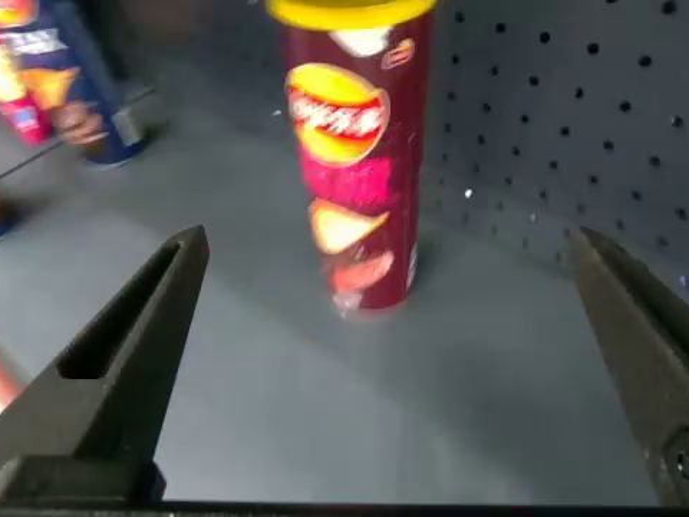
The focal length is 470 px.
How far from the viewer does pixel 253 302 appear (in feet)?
1.131

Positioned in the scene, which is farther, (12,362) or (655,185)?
(12,362)

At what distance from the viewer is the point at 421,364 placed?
0.304 metres

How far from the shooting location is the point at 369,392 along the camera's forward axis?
0.962ft

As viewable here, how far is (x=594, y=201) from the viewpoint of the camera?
30.2cm

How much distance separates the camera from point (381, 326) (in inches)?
12.77

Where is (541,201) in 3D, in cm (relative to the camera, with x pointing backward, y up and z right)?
(-32.6, 3.9, 13.7)

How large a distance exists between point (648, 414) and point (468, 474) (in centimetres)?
19.3

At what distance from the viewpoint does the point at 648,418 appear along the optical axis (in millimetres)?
88

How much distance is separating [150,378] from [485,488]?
0.224 m

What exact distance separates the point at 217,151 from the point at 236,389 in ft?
0.851

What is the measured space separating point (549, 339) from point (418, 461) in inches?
4.74

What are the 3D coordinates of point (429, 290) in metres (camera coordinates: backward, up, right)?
(-0.341, -0.024, 0.062)

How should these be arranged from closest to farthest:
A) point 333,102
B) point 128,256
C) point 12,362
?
point 333,102, point 12,362, point 128,256

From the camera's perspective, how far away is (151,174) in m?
0.450

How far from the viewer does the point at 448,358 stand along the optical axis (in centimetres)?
30.5

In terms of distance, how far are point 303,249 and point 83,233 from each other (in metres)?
0.191

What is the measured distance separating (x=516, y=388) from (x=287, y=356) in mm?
146

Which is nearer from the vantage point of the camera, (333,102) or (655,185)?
(333,102)

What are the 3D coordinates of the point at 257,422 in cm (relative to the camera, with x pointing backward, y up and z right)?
(-28.5, -9.9, -5.2)

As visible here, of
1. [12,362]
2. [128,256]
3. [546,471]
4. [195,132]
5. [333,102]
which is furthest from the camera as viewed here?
[195,132]

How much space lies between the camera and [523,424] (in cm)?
27.5

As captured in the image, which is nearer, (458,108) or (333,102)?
(333,102)
